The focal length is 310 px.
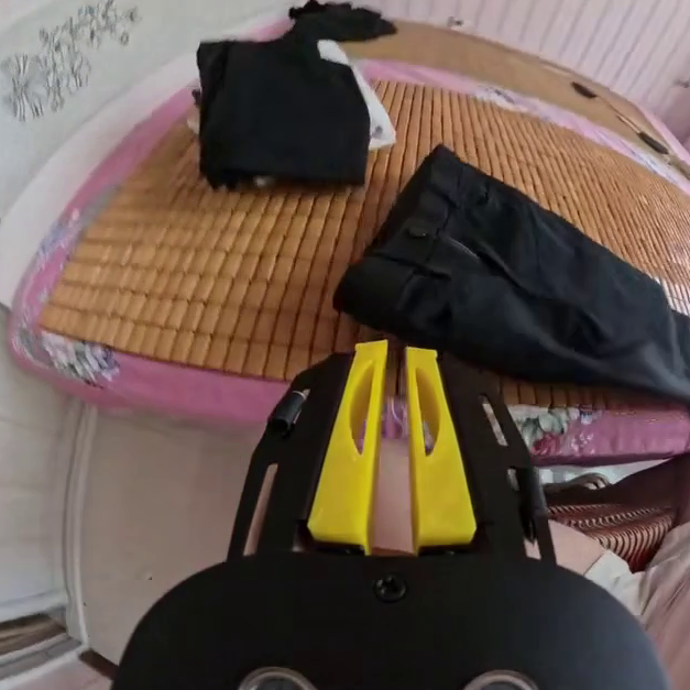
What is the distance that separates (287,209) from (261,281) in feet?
0.466

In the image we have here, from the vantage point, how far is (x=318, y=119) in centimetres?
42.2

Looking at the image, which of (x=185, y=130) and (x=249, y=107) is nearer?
(x=249, y=107)

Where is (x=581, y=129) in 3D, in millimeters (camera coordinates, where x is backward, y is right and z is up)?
(-705, 787, 773)

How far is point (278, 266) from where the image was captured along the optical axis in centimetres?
43.0

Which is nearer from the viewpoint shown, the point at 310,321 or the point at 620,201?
the point at 310,321

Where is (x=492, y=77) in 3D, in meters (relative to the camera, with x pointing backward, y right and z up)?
(-0.827, 0.513, 1.043)

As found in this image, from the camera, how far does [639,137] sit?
791 millimetres

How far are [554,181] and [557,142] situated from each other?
25.1 centimetres

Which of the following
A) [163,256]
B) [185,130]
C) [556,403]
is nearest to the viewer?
[556,403]

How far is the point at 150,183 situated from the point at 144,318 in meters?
0.330

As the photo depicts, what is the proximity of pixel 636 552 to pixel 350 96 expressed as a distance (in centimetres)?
87.8

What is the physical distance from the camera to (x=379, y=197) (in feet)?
1.611

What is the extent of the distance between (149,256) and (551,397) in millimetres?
638

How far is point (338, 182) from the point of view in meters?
0.458

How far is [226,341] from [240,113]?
339mm

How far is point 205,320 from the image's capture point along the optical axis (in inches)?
15.63

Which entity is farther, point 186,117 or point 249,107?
point 186,117

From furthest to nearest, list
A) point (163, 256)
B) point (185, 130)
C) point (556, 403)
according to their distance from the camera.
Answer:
point (185, 130)
point (163, 256)
point (556, 403)

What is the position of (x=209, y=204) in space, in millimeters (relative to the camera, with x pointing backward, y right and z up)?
(-488, -243, 240)

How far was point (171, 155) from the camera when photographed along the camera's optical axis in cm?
55.8

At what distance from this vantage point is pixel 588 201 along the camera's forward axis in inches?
20.95

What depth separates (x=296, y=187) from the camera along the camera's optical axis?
498 mm
